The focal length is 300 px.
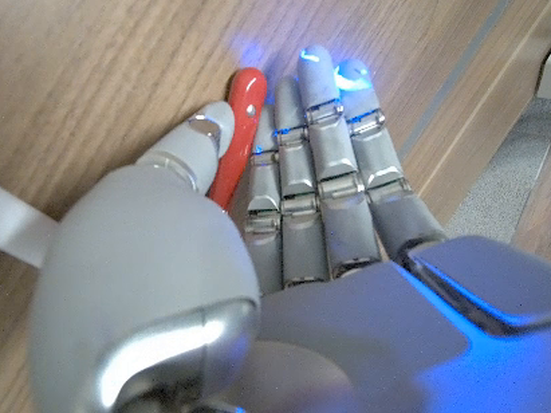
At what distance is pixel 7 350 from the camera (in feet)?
0.287

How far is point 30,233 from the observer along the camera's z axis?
3.01 inches

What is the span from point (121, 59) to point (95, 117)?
0.059 ft

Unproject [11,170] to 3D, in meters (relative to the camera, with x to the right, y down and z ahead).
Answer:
(-0.076, -0.009, 0.073)

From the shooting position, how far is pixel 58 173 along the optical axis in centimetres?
8.2

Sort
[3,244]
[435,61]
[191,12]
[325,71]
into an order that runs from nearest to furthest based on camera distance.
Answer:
1. [3,244]
2. [191,12]
3. [325,71]
4. [435,61]

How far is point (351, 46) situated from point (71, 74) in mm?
123

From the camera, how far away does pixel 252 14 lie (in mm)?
109

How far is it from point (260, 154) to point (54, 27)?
7.6 centimetres

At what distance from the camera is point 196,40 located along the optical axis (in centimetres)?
9.8

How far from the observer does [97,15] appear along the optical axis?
0.076 meters

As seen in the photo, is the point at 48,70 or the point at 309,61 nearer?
the point at 48,70

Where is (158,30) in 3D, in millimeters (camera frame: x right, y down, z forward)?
(-37, -51, 88)

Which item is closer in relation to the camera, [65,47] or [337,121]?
[65,47]

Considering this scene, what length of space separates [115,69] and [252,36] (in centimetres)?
5.2

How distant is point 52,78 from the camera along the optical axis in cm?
7.3

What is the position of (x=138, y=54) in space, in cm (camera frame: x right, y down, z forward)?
(-4.3, -4.4, 8.7)

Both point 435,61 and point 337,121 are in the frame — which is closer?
point 337,121

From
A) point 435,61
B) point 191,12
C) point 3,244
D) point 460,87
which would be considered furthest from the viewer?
point 460,87

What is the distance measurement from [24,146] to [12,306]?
0.050 meters

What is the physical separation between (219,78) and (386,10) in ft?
0.320

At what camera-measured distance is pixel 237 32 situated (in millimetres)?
107

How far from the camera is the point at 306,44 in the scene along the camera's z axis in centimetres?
13.1
